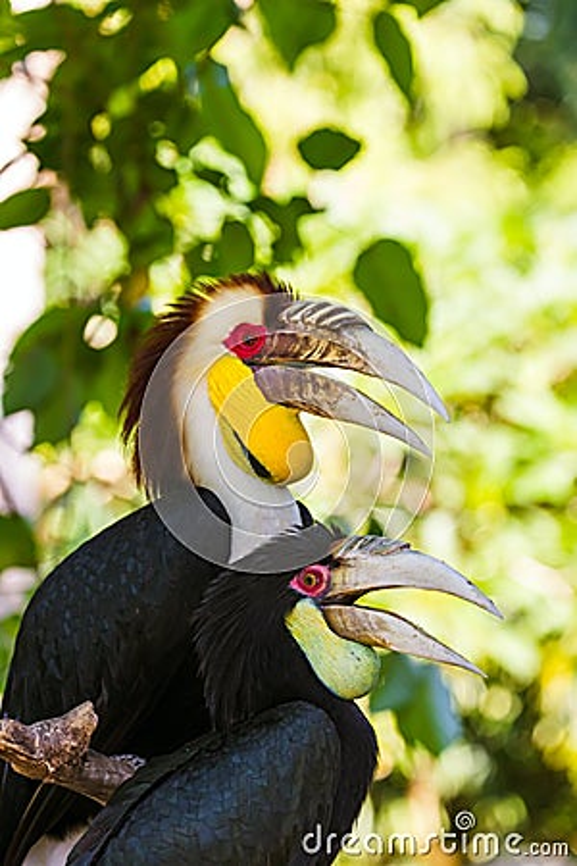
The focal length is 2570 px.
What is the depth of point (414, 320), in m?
2.42
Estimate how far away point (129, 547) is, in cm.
230.8
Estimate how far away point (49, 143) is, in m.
2.69
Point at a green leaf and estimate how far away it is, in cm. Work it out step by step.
Pixel: (229, 118)
Edges: (200, 66), (260, 181)
Size in the image = sqrt((260 - 200)^2 + (181 - 66)^2) = 130 px
Actual size ≈ 12.5 cm
Distance = focal length * actual size / size in the image = 2570 * 12.5 / 130 = 247.1 cm
